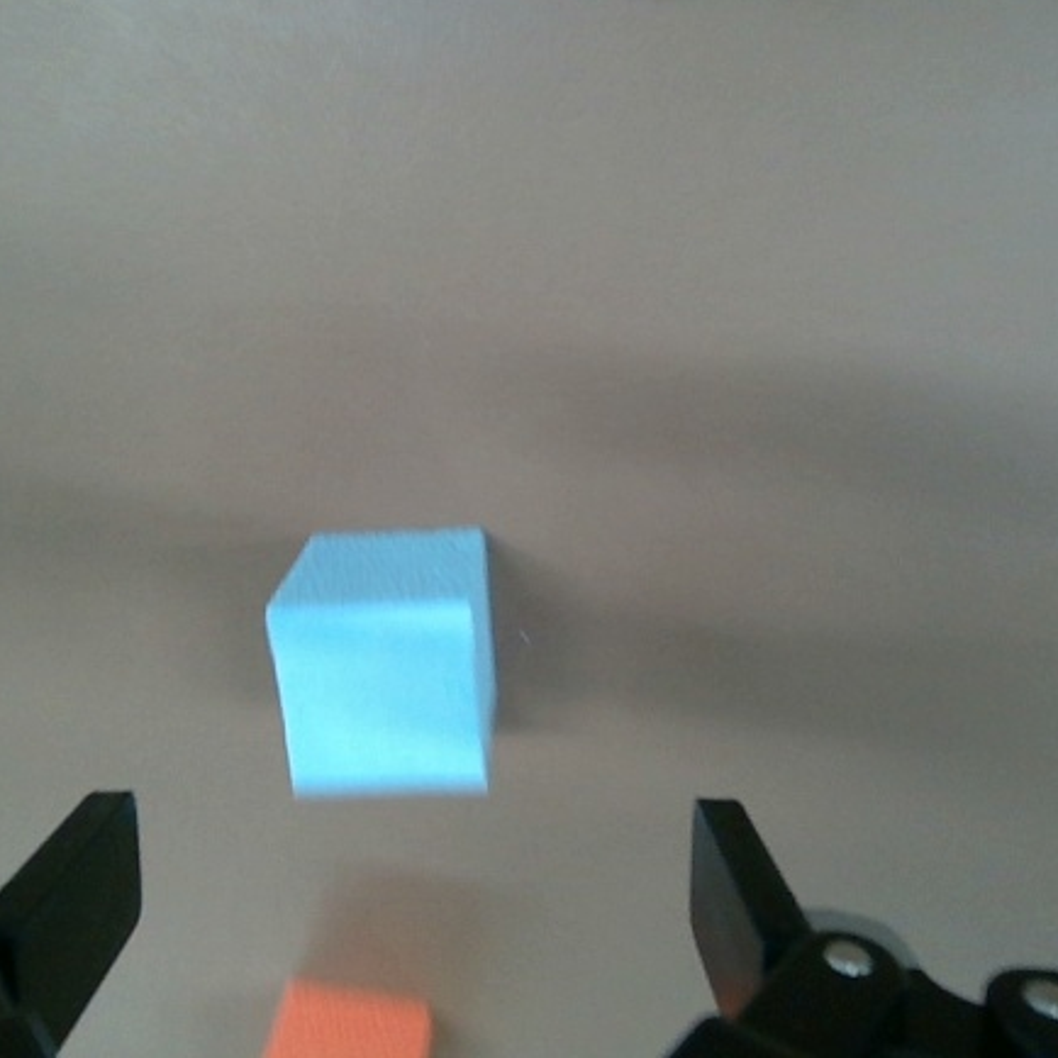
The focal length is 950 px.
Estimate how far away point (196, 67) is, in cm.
28.9
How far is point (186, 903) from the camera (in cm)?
37.9
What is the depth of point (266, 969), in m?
0.387
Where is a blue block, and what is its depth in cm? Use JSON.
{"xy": [388, 661], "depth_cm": 25.6}
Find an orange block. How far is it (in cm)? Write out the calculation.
Position in the image: (354, 1020)
Edges: (274, 1018), (432, 1018)
Size in pixels = 432 - 274 = 158 px
Real size: about 6.4 cm
Distance = focal length * real size / size in pixels = 950 * 6.4 / 158 = 38.5 cm
